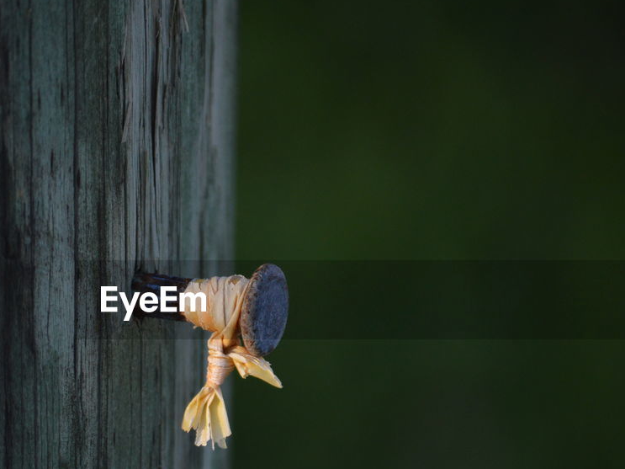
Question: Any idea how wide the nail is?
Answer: I'd estimate 1.5 cm.

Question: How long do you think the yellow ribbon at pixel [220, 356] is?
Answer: Estimated 3.2 cm.

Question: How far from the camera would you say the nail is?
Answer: Depth: 25.9 cm.

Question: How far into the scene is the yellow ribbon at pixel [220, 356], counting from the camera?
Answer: Around 26.5 cm.

